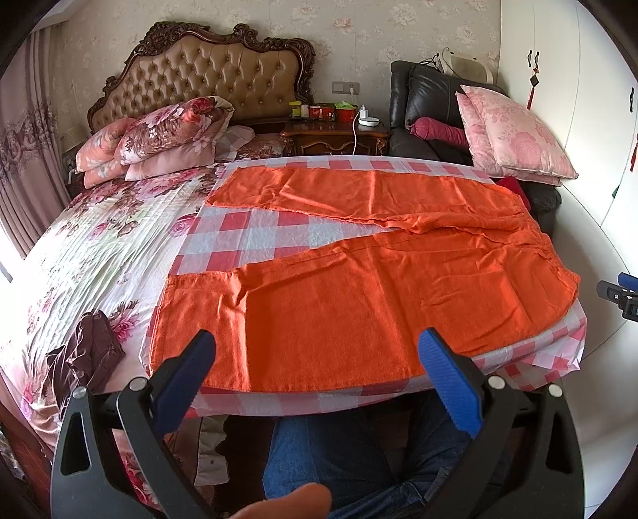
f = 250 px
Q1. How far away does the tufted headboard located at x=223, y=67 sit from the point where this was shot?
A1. 114.5 cm

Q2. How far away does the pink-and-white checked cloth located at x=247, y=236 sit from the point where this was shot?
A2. 43.0 cm

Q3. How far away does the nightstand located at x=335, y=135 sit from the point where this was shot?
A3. 117.9 cm

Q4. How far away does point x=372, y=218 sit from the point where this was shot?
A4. 44.6 cm

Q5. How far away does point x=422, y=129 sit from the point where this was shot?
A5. 101.8 cm

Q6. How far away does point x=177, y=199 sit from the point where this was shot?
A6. 93.3 cm

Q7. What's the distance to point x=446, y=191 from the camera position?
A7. 52.8 cm

